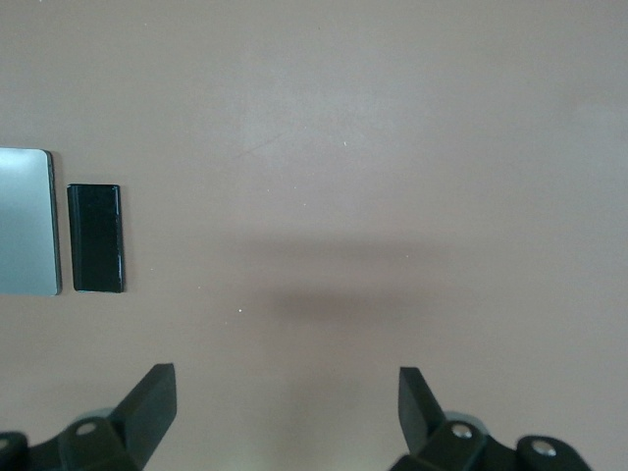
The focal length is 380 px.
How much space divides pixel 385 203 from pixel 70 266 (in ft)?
1.552

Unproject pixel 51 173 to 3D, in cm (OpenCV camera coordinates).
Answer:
(-37.7, -9.1, 53.5)

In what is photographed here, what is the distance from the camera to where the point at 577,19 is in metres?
0.490

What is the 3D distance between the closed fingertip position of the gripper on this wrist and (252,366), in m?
0.447

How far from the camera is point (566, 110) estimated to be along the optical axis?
1.669ft

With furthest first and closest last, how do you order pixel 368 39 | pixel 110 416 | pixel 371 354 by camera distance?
1. pixel 371 354
2. pixel 368 39
3. pixel 110 416

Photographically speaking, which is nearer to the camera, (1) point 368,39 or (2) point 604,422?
(1) point 368,39

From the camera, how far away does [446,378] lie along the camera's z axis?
0.576 meters

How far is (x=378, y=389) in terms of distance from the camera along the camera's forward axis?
0.581 meters

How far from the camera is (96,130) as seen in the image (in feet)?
1.728

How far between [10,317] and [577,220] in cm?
85.2

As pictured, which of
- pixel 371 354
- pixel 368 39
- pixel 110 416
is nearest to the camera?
pixel 110 416

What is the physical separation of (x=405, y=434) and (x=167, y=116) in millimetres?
511

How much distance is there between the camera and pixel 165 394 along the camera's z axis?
14.1 cm

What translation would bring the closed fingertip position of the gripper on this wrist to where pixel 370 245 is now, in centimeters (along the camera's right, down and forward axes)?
(8.8, -4.7, 38.1)

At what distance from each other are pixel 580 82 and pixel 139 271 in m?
0.668

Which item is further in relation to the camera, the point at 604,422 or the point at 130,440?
the point at 604,422

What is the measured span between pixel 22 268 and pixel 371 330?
0.525 m

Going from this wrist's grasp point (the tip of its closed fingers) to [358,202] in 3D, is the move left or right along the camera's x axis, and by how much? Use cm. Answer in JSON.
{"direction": "right", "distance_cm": 7.0}

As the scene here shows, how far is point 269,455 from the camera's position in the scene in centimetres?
60.4

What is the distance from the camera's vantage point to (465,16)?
0.492m

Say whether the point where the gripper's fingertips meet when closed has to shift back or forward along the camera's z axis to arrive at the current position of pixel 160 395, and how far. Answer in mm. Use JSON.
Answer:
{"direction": "back", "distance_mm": 28}

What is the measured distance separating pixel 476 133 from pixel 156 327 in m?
0.541

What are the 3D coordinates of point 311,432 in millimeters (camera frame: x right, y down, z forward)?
(-8, 308, 595)

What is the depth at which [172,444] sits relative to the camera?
1.984 ft

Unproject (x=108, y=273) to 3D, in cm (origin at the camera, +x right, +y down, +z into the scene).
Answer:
(-30.6, 5.3, 55.4)

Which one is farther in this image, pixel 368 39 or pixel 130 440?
pixel 368 39
